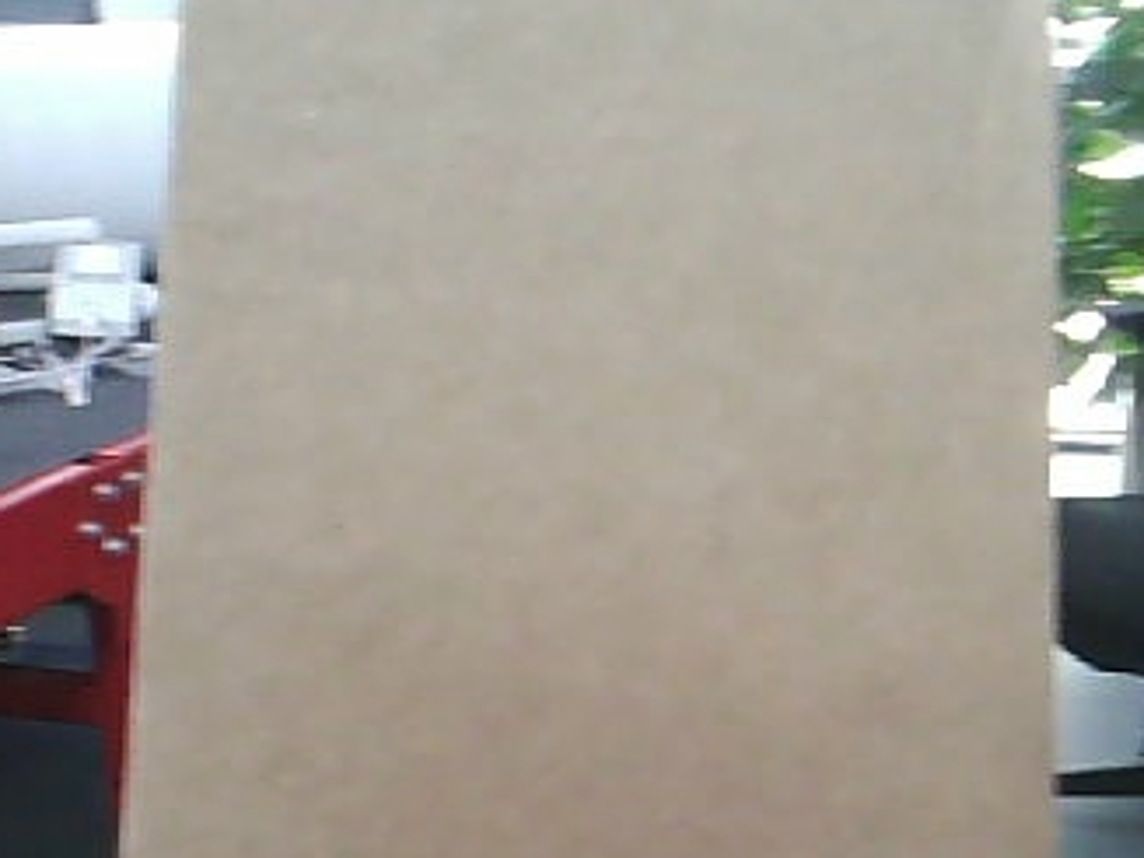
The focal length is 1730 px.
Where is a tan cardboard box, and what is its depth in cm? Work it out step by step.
Location: (596, 698)
Edge pixels: (138, 696), (1047, 696)
Apparent size = 1047 - 138 = 909 px
True size: about 4.5 cm
Distance = focal length * true size / apparent size = 1730 * 4.5 / 909 = 8.6 cm
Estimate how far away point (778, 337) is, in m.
0.09
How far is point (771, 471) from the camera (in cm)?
8.7
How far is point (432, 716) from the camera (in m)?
0.09
